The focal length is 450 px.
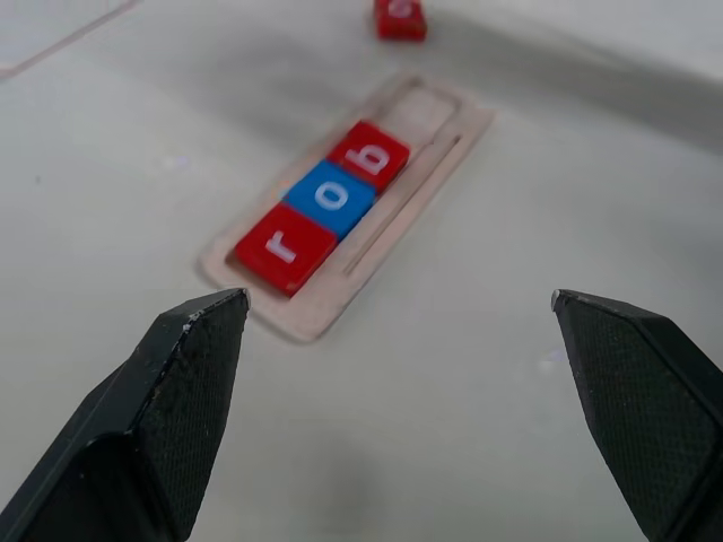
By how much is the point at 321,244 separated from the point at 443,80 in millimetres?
140

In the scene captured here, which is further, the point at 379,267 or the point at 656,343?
the point at 379,267

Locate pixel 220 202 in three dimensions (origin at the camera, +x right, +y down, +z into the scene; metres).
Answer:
(-0.064, -0.032, 0.201)

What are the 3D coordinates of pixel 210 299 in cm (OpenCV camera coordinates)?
(-3.0, 0.5, 8.8)

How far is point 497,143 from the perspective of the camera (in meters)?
0.239

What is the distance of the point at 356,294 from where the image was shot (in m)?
0.186

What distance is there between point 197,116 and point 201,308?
17.7cm

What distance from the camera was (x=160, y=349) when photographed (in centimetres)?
6.7

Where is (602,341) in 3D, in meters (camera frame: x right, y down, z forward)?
(0.045, 0.013, 0.082)

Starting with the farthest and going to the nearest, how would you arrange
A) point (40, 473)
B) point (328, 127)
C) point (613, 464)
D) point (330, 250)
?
point (328, 127), point (330, 250), point (613, 464), point (40, 473)

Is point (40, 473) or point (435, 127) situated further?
point (435, 127)

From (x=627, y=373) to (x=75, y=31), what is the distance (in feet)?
1.000

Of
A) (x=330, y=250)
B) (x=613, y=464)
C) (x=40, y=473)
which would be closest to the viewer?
(x=40, y=473)

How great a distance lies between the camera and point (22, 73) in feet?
0.727

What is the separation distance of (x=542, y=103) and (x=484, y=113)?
0.040 m

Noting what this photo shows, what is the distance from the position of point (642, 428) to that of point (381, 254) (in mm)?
134

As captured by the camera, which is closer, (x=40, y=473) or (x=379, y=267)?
(x=40, y=473)

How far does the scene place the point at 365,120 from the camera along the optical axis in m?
0.237

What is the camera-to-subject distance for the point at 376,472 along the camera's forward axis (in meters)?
0.143

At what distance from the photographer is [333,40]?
26.6 centimetres

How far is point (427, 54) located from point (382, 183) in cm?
11.5

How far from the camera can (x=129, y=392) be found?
0.061 metres

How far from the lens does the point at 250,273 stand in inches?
7.15
